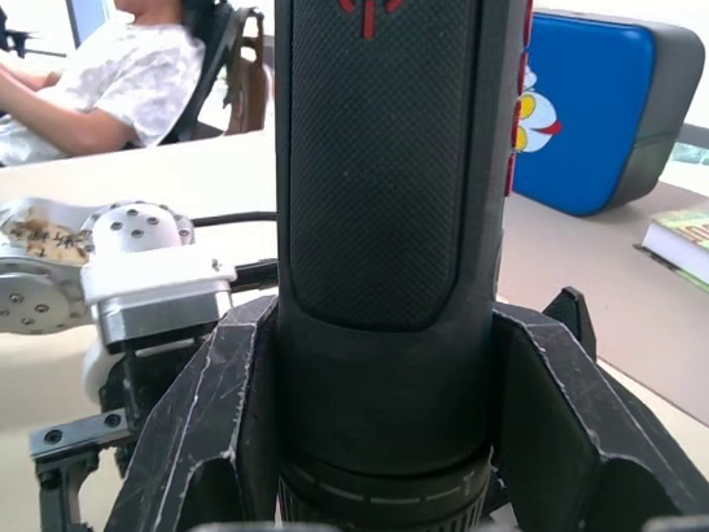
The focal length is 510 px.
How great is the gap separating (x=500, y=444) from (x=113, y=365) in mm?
163

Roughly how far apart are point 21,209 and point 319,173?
23.1 centimetres

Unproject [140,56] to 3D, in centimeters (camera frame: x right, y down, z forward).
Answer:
(-48.7, -47.8, 112.9)

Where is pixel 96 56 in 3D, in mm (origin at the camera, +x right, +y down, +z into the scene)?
(-621, -504, 1189)

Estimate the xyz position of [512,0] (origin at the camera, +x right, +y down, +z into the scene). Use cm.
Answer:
(1.9, -3.2, 6.0)

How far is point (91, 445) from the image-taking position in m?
0.177

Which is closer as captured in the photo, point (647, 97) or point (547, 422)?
point (547, 422)

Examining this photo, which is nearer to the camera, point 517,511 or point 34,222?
point 517,511

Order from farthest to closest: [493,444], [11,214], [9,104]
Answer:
[9,104] → [11,214] → [493,444]

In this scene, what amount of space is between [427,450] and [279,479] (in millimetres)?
25

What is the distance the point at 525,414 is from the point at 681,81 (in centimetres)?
55.6

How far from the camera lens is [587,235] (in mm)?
514

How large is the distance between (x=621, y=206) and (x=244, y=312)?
0.600 metres

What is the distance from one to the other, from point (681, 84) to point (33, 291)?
0.577 metres

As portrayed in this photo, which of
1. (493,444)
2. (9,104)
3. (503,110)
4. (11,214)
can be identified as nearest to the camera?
(503,110)

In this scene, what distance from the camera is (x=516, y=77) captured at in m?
0.065

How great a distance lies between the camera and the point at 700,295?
1.405 feet

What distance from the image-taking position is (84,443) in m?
0.176

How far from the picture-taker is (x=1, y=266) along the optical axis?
222 millimetres

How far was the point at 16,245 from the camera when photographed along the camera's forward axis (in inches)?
8.90

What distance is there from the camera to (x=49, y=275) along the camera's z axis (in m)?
0.233

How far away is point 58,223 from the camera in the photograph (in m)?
0.242

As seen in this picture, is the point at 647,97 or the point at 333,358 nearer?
the point at 333,358
